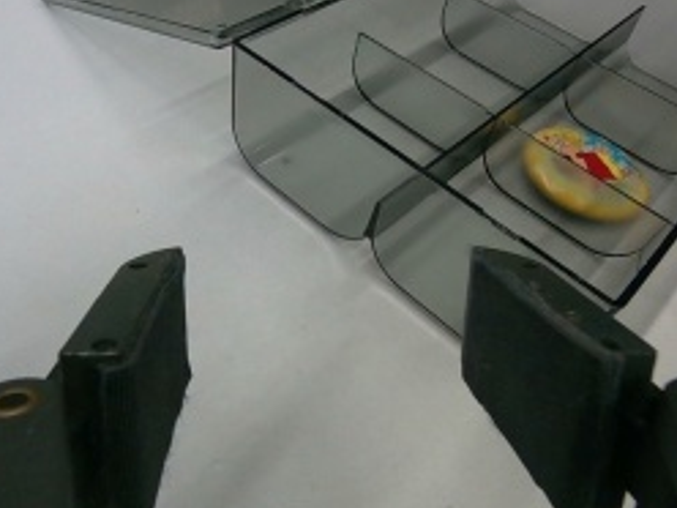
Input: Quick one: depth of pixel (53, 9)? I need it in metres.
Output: 0.240 metres.
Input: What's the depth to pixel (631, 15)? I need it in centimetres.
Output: Close to 25.4 centimetres.
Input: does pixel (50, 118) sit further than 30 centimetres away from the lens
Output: no
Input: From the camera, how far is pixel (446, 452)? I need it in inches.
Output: 6.0 inches or so.
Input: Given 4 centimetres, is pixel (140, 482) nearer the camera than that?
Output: no
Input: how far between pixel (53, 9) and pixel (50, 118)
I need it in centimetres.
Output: 7.2 centimetres or so.
